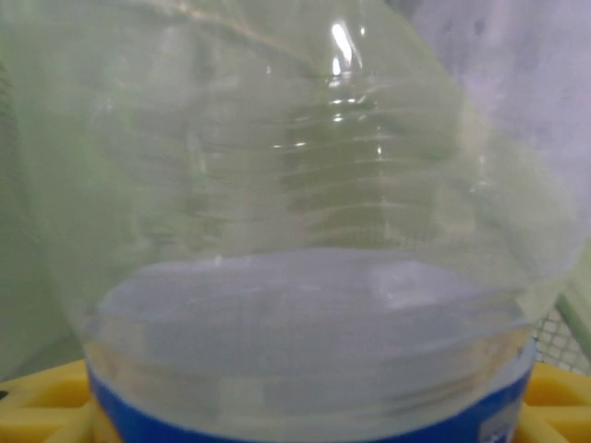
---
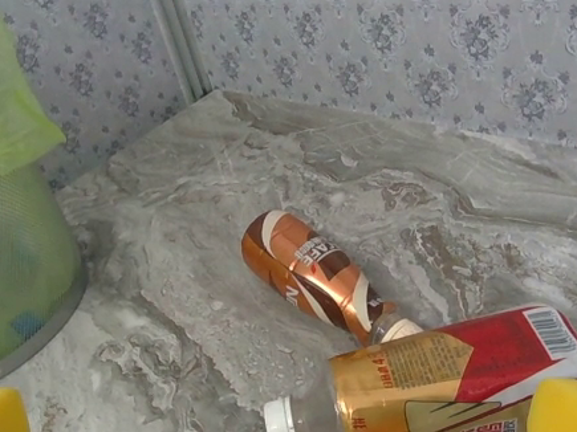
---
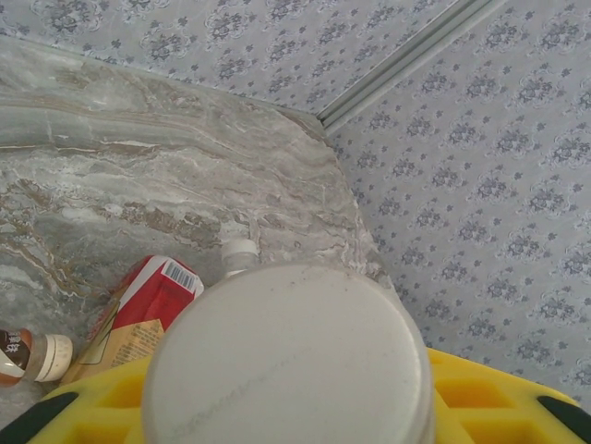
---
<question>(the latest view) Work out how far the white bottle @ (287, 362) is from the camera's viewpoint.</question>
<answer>It's 5.5 centimetres away.</answer>
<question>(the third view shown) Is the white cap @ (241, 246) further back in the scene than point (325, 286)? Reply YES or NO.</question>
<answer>YES</answer>
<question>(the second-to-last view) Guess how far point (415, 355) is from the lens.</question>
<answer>I'd say 29.6 centimetres.</answer>
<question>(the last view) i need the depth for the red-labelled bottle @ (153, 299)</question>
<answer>About 29.1 centimetres.</answer>
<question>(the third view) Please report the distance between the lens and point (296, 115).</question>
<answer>Somewhere near 73.8 centimetres.</answer>
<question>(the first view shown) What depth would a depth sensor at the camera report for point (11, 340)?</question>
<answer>It's about 27.9 centimetres away.</answer>
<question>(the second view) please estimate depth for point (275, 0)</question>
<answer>Close to 69.0 centimetres.</answer>
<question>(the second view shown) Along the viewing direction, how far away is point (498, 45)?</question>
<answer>The camera is 53.7 centimetres from point (498, 45).</answer>
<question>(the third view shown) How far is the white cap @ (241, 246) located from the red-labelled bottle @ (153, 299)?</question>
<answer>It comes to 12.6 centimetres.</answer>
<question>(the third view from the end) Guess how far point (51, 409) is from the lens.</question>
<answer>About 6.0 centimetres from the camera.</answer>
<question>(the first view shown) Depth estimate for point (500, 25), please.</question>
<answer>35.0 centimetres, roughly.</answer>
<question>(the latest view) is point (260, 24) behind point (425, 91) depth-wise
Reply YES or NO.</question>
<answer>NO</answer>
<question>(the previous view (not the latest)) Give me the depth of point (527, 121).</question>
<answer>56.7 centimetres or so.</answer>
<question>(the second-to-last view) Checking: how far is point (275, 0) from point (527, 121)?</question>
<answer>Straight line: 35.5 centimetres.</answer>
